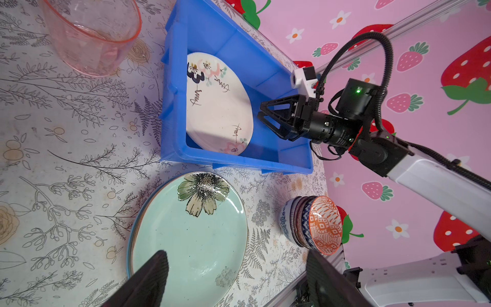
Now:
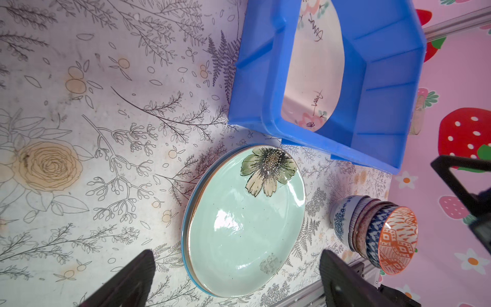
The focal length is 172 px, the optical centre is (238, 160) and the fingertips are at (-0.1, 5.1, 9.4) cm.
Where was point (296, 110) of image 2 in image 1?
[220, 141]
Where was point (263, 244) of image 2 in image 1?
[215, 260]
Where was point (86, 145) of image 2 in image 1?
[22, 201]
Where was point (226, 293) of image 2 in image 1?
out of view
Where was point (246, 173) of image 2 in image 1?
[184, 197]
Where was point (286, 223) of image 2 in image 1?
[233, 235]
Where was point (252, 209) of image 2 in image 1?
[197, 229]
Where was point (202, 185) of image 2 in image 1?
[140, 216]
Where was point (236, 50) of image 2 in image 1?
[159, 107]
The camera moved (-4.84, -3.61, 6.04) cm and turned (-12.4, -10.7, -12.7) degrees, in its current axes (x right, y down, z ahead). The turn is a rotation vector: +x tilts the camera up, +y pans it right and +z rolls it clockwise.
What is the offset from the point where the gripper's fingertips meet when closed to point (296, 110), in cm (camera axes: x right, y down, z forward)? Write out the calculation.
Match in image 1: (220, 141)
Lens distortion: small
With the camera's turn undone = (220, 141) rotated by (12.4, 10.7, 12.7) degrees = (261, 102)
Shift in x = 261 - 296 = -35 px
Pixels from centre = 261 - 238 = 23 px
Depth = (focal length * move right - pixels from centre * move ahead) / shift = (172 * (-4.84) - 23 * 6.04) / (-35) = (-832.48 - 138.92) / (-35) = -971.4 / (-35) = 27.8 cm
Right of the camera: about 9.4 cm
Down from the camera: about -7.6 cm
From the fingertips = (right, down, depth) - fingertips = (9.4, -7.6, 27.8) - (-0.1, 5.1, 9.4) = (9.5, -12.7, 18.4) cm
Would the fingertips close on that exact spot? no
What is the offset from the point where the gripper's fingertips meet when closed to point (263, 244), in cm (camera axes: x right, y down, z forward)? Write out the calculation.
Match in image 1: (215, 260)
Lens distortion: small
With the camera's turn undone = (215, 260) rotated by (12.4, 10.7, 12.7) degrees = (232, 211)
Shift in y = 211 - 244 = -33 px
Pixels from centre = 211 - 160 = 51 px
Depth = (focal length * move down - pixels from centre * move ahead) / shift = (172 * (-3.61) - 51 * 6.04) / (-33) = (-620.92 - 308.04) / (-33) = -928.96 / (-33) = 28.2 cm
Right of the camera: about 4.1 cm
Down from the camera: about 12.8 cm
From the fingertips = (right, down, depth) - fingertips = (4.1, 12.8, 28.2) - (-0.1, 5.1, 9.4) = (4.2, 7.7, 18.8) cm
Would the fingertips close on that exact spot? no
